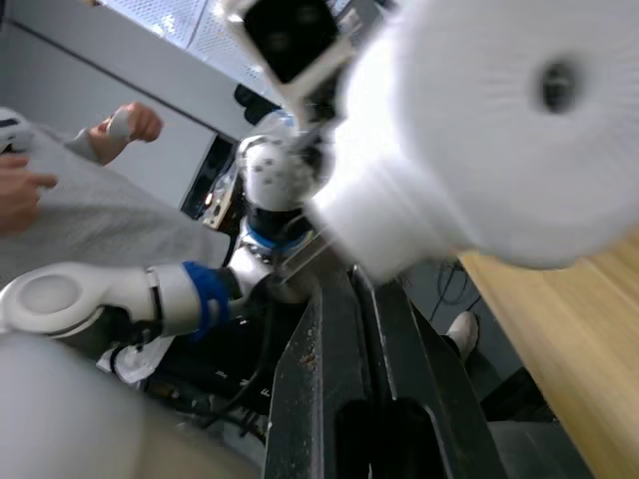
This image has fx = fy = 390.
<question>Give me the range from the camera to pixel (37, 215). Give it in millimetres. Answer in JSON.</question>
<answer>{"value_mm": 604}</answer>
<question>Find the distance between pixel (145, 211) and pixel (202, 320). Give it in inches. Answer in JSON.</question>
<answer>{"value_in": 19.3}</answer>
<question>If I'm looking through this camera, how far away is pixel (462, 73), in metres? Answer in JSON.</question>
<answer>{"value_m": 0.061}</answer>
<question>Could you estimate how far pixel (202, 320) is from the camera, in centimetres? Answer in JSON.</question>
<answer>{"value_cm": 35.4}</answer>
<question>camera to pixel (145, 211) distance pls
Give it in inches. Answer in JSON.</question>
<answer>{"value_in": 30.0}</answer>
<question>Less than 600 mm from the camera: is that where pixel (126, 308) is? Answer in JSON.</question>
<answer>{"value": true}</answer>
